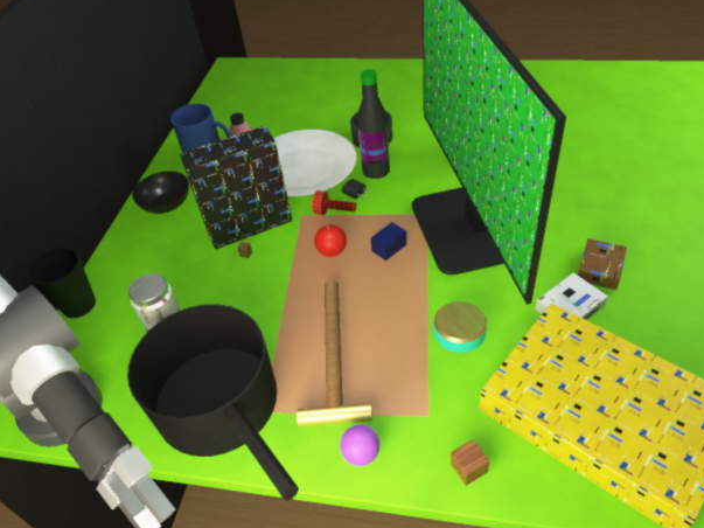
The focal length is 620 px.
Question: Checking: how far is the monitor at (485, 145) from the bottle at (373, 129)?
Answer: 31.7 cm

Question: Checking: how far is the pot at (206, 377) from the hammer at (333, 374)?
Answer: 21.2 cm

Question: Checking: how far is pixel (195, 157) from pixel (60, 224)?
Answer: 32.7 cm

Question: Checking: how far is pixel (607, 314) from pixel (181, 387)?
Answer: 70.7 cm

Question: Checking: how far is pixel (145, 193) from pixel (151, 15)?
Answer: 46.4 cm

